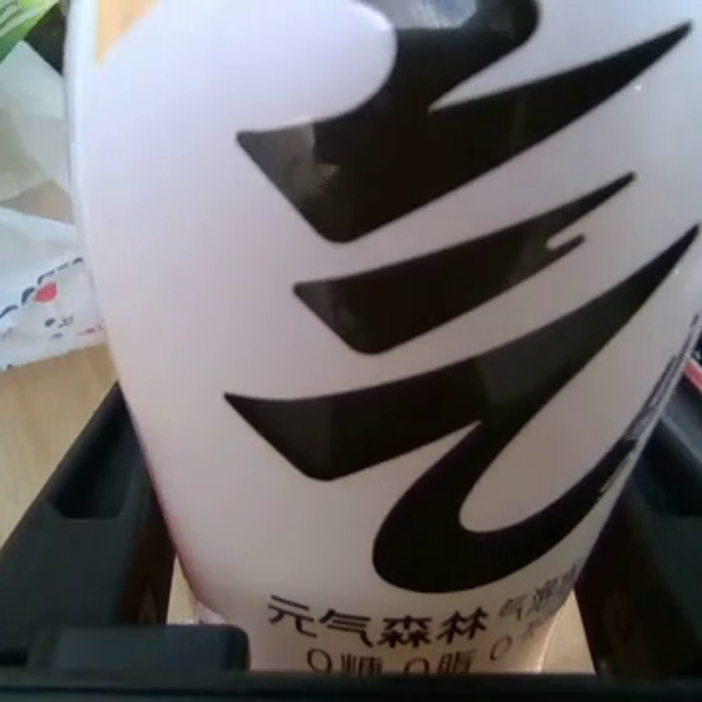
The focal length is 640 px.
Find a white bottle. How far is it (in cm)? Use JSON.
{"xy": [410, 188], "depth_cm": 4.9}
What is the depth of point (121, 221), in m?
0.057
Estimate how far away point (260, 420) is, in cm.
6.2
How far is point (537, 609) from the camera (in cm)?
8.0
